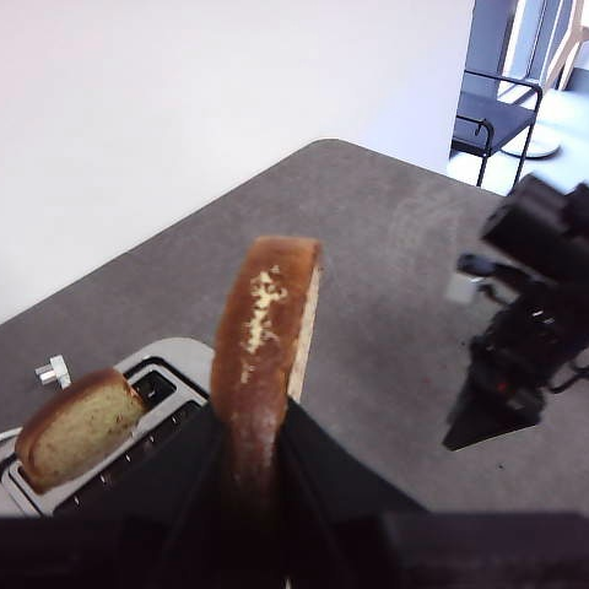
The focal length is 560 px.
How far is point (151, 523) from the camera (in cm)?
7.1
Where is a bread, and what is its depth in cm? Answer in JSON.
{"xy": [86, 422], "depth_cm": 46.1}
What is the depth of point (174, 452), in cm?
9.8
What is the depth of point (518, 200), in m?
0.416
